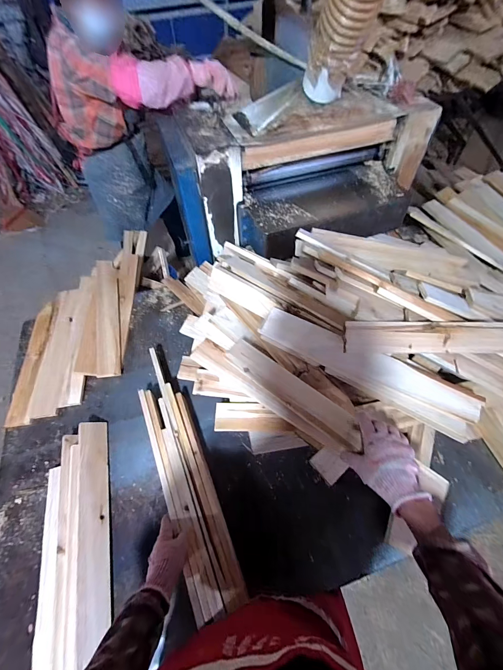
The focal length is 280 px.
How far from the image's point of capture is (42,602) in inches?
22.42

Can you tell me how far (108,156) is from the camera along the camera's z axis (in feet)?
3.83

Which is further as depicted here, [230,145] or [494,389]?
[230,145]

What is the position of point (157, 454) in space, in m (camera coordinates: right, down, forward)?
(-0.229, 0.292, 0.691)

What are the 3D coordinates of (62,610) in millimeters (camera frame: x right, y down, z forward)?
(-366, 536, 549)

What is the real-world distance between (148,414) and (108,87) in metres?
1.04

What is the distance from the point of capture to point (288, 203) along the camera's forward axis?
0.93 m

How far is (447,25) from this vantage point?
1.22 meters

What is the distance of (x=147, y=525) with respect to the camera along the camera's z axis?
671mm

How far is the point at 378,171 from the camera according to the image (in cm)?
100.6

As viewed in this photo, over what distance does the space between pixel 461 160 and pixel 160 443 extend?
282.8 cm

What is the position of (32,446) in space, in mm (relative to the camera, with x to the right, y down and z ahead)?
(-603, 309, 780)

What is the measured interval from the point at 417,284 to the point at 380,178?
0.47 metres

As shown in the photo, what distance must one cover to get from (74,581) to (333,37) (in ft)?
4.28

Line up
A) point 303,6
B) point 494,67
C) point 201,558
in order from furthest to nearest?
point 494,67, point 303,6, point 201,558

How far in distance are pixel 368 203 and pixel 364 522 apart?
0.91 metres

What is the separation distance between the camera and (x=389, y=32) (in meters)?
1.15

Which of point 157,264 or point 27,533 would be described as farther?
point 157,264

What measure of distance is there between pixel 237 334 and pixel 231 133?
0.59m

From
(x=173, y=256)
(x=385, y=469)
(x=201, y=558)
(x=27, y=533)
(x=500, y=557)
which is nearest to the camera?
(x=385, y=469)

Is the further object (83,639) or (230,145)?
(230,145)

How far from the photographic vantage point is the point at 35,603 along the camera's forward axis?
58.7 cm

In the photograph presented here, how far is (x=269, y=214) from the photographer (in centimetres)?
88.9
